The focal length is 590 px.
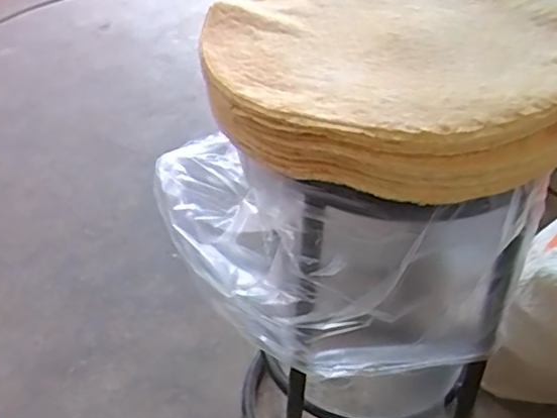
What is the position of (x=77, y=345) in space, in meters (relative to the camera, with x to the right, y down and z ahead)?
(-0.386, 0.262, 1.103)

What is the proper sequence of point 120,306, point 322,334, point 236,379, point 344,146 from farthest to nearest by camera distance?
1. point 120,306
2. point 236,379
3. point 322,334
4. point 344,146

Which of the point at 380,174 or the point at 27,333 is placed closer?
the point at 380,174

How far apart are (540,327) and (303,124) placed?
448 millimetres

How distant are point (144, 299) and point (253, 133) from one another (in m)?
0.764

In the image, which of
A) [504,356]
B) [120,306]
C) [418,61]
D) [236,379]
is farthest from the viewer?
[120,306]

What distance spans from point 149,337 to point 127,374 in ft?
0.280

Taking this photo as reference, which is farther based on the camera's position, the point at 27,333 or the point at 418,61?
the point at 27,333

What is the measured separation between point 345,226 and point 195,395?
0.610m

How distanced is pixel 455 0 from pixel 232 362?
0.708 m

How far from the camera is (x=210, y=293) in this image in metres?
0.712

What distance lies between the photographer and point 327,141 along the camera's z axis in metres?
0.467

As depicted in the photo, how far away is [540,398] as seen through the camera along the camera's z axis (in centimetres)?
100.0

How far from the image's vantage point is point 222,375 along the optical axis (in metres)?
1.056

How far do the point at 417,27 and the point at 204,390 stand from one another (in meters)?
0.719

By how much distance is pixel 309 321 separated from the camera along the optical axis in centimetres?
61.5

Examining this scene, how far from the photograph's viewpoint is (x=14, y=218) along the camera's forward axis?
1435 mm

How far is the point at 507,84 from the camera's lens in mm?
519

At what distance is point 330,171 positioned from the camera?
0.481 m

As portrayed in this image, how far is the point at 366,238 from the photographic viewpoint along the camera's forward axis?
54.1 cm

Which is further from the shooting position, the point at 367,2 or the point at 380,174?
the point at 367,2

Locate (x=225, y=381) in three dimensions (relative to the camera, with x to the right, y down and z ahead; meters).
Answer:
(-0.095, 0.309, 1.047)

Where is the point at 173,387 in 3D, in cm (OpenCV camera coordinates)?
(-19.0, 32.2, 104.6)
